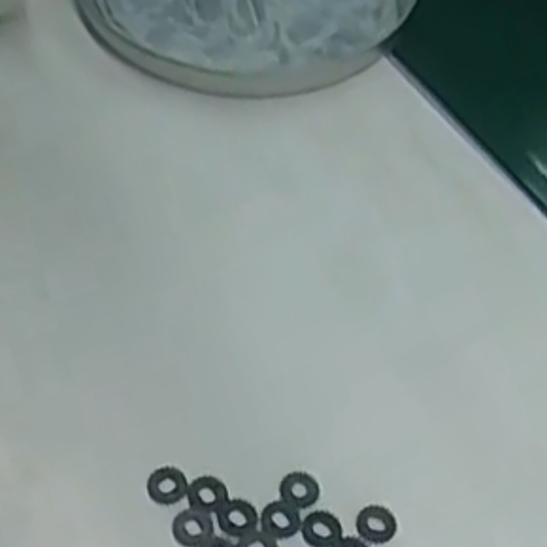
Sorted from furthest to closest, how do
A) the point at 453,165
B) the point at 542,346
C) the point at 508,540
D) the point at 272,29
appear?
the point at 272,29, the point at 453,165, the point at 542,346, the point at 508,540

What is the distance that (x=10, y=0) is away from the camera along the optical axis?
38.8 cm

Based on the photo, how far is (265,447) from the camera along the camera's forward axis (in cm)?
29.0

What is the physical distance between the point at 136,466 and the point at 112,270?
66 millimetres

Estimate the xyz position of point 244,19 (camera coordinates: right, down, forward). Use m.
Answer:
(-0.011, -0.097, 0.410)

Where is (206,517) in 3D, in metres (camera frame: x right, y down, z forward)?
(-0.018, 0.065, 0.278)

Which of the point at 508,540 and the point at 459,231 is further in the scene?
the point at 459,231

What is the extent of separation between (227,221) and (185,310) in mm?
36

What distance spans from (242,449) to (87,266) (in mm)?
76

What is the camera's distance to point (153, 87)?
367mm

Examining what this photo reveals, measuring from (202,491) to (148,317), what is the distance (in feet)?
0.187

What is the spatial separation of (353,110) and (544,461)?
140 mm

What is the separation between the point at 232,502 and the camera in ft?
0.924

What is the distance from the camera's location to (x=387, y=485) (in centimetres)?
29.0

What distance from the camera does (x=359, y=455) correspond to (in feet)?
0.968

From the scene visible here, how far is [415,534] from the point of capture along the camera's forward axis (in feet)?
0.924

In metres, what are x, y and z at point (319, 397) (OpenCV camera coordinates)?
(0.013, 0.036, 0.303)

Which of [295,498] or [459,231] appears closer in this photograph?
[295,498]

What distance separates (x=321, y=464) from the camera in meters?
0.291

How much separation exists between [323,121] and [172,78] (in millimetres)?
55

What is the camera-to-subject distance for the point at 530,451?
0.304 metres

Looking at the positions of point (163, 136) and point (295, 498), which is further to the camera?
point (163, 136)

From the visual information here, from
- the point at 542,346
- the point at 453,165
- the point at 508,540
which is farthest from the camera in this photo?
the point at 453,165
